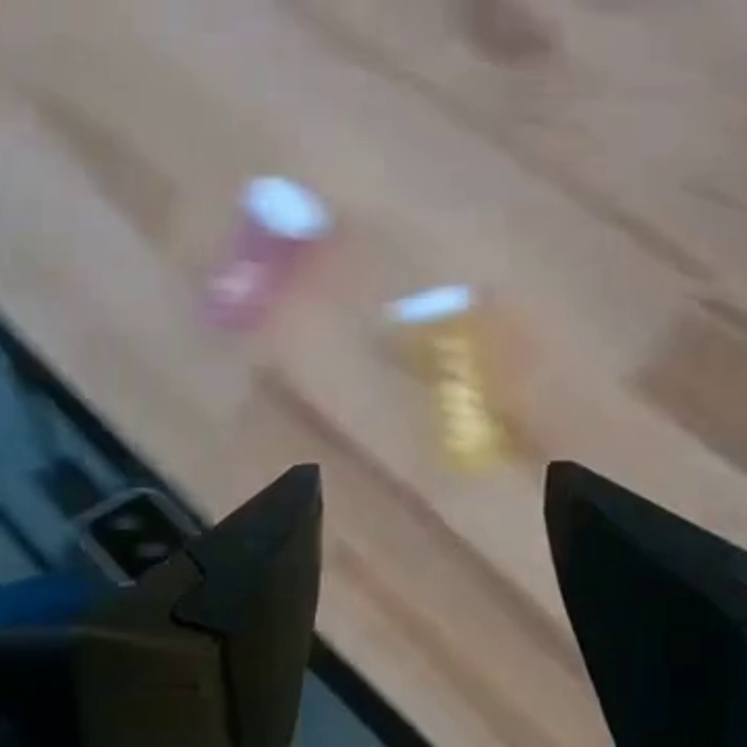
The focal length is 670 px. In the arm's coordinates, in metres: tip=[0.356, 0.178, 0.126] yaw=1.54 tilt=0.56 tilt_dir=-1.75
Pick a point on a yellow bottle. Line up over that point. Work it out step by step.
Yellow bottle: at (455, 386)
Spot straight below the gripper: (625, 341)
Offset right in the picture: about -0.057 m
Offset up in the picture: about -0.024 m
Picture right, in the arm's axes = (cos(yaw), sin(yaw)) = (cos(1.54), sin(1.54)) = (0.031, 1.000)
Picture up, in the arm's axes = (-sin(yaw), cos(yaw)) = (-1.000, 0.031)
Move = offset right * picture right + offset up * picture up = -0.057 * (0.031, 1.000) + (-0.024) * (-1.000, 0.031) = (0.022, -0.058) m
Target = tip + move = (0.356, 0.178) + (0.022, -0.058) = (0.378, 0.120) m
Distance to move = sqrt(0.022^2 + (-0.058)^2) = 0.062 m
Lined up before moving (within 0.02 m)? 0.062 >= 0.02, so no
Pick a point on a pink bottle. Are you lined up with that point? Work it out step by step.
Pink bottle: at (256, 262)
Spot straight below the gripper: (625, 341)
Offset right in the picture: about -0.146 m
Offset up in the picture: about 0.017 m
Picture right, in the arm's axes = (cos(yaw), sin(yaw)) = (cos(1.54), sin(1.54)) = (0.031, 1.000)
Picture up, in the arm's axes = (-sin(yaw), cos(yaw)) = (-1.000, 0.031)
Move = offset right * picture right + offset up * picture up = -0.146 * (0.031, 1.000) + 0.017 * (-1.000, 0.031) = (-0.022, -0.145) m
Target = tip + move = (0.356, 0.178) + (-0.022, -0.145) = (0.334, 0.033) m
Distance to move = sqrt((-0.022)^2 + (-0.145)^2) = 0.147 m
Lined up (within 0.02 m)? 0.147 >= 0.02, so no
